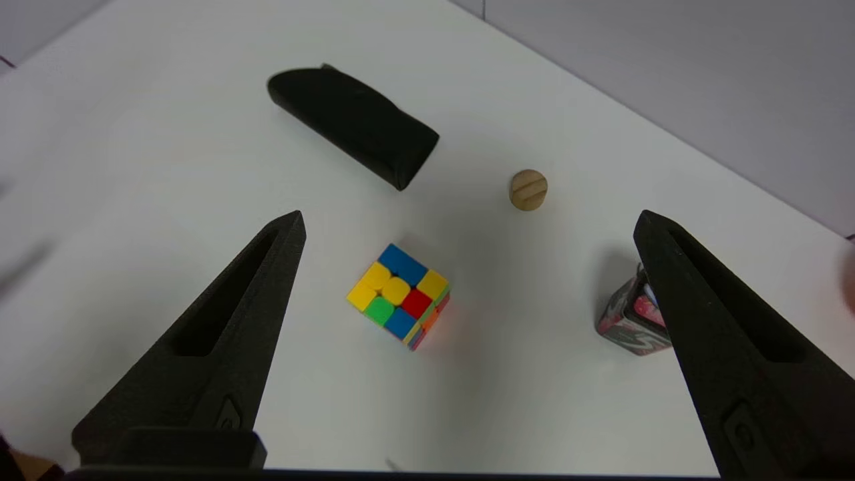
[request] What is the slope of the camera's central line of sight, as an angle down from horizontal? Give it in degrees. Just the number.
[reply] 66
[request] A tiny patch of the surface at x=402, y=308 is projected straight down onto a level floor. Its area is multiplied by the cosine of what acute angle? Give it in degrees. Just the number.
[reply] 2
